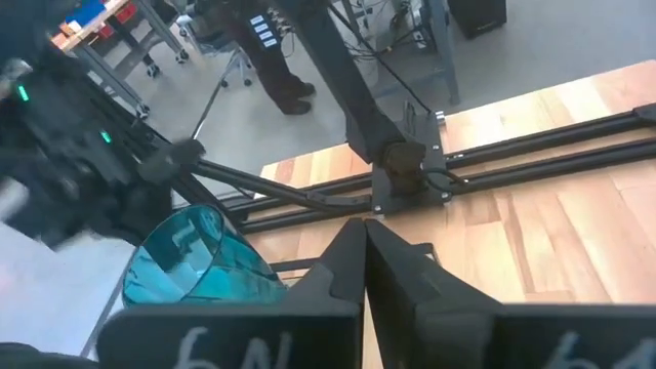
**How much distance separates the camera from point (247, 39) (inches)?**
69.9 inches or so.

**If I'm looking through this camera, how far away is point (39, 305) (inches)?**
It's roughly 87.1 inches from the lens.

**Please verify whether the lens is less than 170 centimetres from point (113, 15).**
no

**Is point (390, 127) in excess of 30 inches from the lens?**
no

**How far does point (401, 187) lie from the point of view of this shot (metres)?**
Approximately 0.533 metres.

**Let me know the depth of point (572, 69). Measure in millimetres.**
Approximately 1731 millimetres.

